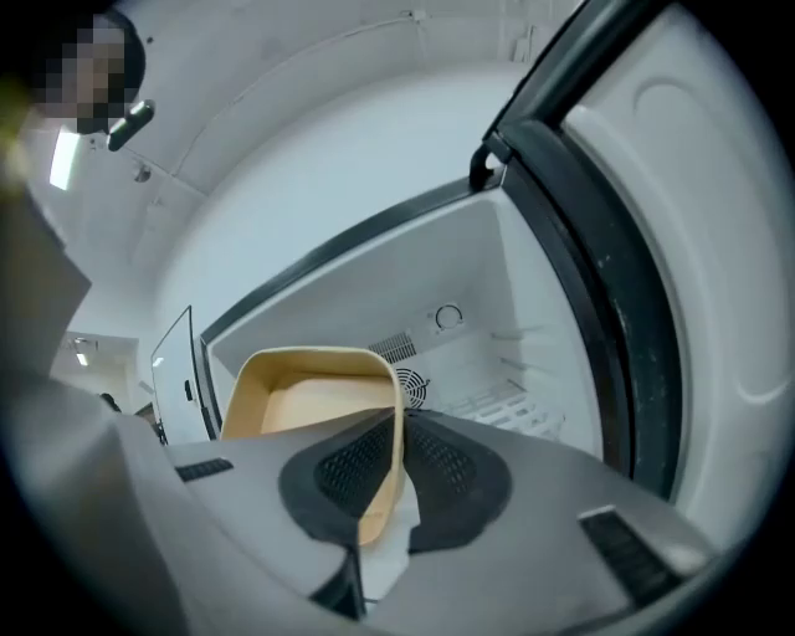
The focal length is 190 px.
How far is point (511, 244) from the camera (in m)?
0.13
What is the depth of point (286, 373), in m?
0.16
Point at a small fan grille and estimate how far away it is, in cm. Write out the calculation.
Position in the image: (413, 383)
Edges: (409, 369), (423, 403)
Apparent size = √((423 - 409)² + (403 - 369)²) = 37 px
Physical size ≈ 6.5 cm
Depth = focal length · physical size / apparent size = 190 · 6.5 / 37 = 33.4 cm
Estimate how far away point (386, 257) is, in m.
0.15
